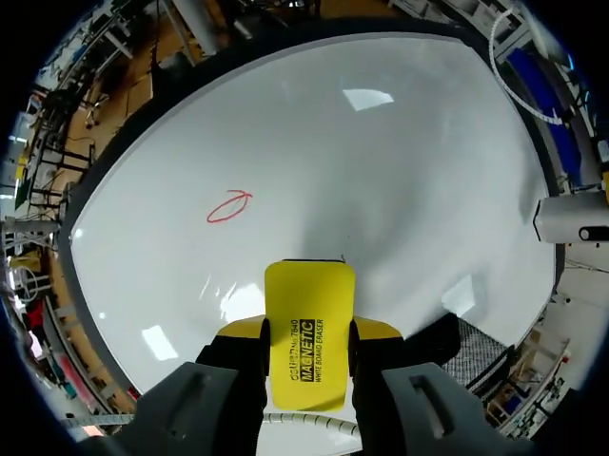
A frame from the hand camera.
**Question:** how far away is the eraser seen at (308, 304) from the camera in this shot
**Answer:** 9.3 cm

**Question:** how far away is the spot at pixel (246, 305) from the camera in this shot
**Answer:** 17.0 cm

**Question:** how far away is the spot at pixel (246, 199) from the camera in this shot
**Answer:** 16.7 cm

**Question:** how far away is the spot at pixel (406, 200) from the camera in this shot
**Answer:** 16.6 cm

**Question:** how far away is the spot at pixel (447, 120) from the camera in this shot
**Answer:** 16.3 cm

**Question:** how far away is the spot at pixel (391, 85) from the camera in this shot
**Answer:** 16.2 cm

